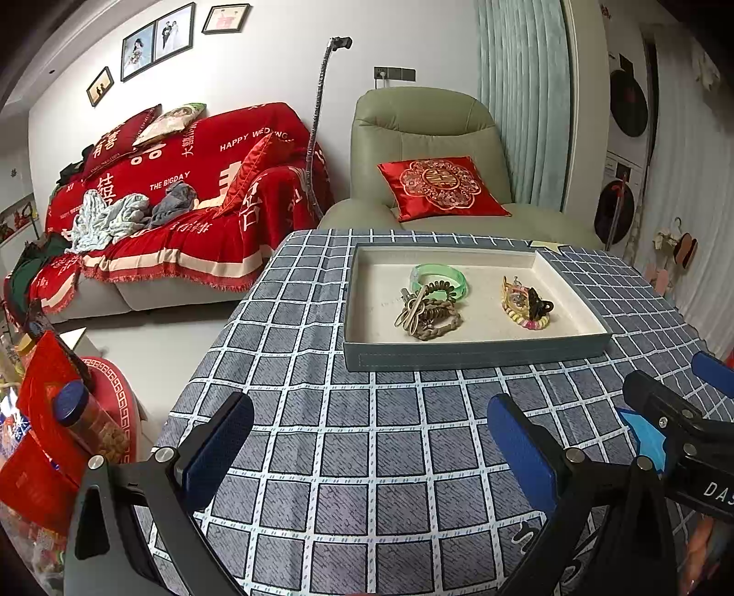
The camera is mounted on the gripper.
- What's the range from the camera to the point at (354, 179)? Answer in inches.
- 47.1 in.
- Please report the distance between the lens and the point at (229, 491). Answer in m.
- 0.156 m.
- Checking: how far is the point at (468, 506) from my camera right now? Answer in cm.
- 14.8 cm.
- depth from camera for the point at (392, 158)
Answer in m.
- 1.119 m.
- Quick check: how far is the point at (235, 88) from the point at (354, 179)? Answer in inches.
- 44.1 in.
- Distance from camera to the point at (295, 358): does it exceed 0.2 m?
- Yes.
